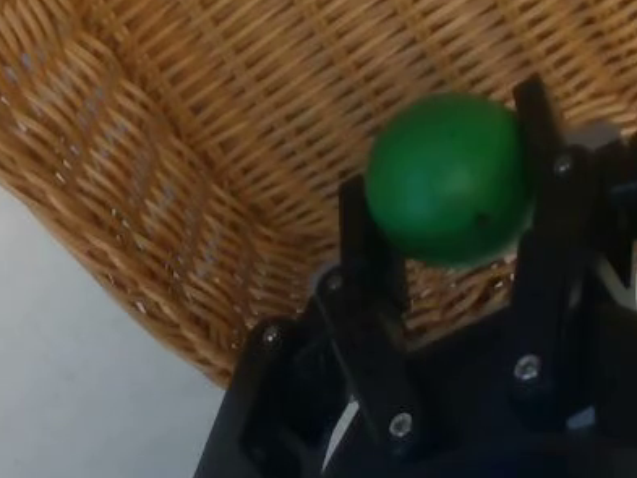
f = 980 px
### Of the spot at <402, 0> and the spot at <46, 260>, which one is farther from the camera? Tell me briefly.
It would be the spot at <46, 260>.

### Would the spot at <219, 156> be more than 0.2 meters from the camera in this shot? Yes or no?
Yes

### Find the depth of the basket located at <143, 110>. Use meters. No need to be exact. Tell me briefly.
That's 0.32 meters.

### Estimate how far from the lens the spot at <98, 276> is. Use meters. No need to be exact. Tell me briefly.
Close to 0.30 meters.

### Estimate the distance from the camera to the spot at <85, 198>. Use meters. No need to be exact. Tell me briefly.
That's 0.30 meters.

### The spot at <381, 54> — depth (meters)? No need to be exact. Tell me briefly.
That's 0.31 meters.

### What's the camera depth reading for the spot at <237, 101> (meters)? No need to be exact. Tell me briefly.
The depth is 0.32 meters.

